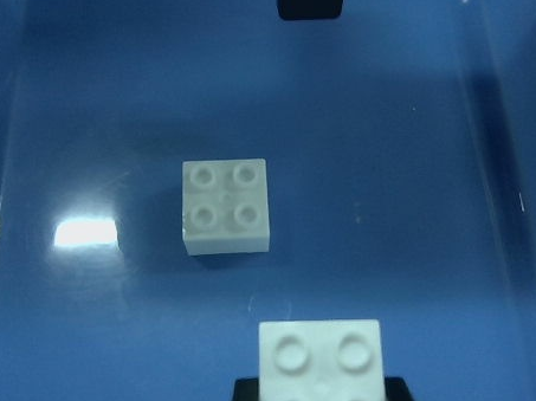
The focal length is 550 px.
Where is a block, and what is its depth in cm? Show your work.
Pixel: (321, 367)
Opposite edges: (259, 387), (384, 385)
Size in pixels = sqrt((384 - 259)^2 + (387 - 385)^2) = 125 px
Real size ≈ 3.1 cm
Distance = focal length * real size / size in pixels = 550 * 3.1 / 125 = 13.6 cm
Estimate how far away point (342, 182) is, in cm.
23.2
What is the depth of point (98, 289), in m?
0.212
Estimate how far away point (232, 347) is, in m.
0.206
